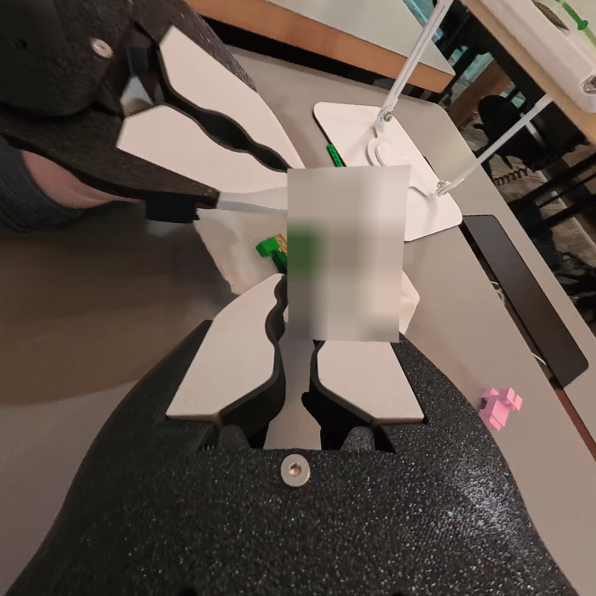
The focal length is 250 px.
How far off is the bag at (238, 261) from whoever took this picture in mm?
~170 mm

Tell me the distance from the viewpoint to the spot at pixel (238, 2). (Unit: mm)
~288 mm

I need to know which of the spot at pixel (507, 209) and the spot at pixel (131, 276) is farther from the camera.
the spot at pixel (507, 209)

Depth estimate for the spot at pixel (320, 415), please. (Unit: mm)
~74 mm

